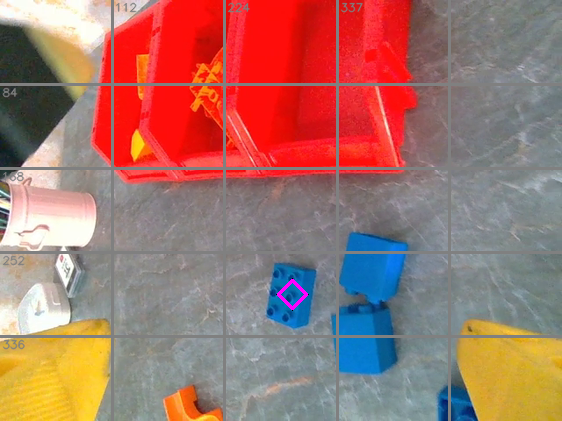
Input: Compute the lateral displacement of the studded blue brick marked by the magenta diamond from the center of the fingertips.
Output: 0.6 cm right
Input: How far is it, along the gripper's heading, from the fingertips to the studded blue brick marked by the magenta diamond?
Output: 14.9 cm
